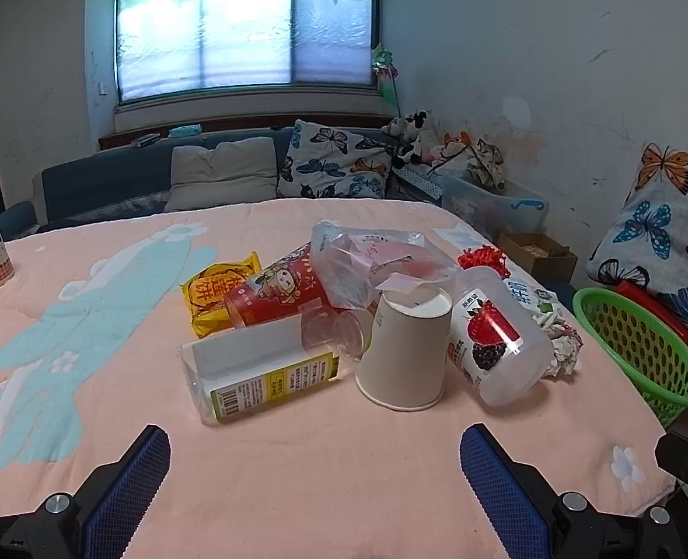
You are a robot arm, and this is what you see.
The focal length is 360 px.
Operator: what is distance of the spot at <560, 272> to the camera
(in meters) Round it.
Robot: About 1.15 meters
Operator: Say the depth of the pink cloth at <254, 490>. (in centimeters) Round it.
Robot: About 19 centimeters
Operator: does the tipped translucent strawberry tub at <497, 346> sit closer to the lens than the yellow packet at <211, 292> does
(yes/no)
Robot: Yes
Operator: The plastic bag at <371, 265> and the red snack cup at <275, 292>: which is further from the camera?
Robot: The red snack cup
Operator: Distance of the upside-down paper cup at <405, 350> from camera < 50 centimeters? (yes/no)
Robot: Yes
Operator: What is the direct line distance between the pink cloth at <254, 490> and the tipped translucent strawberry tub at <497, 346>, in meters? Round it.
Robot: About 0.20 meters
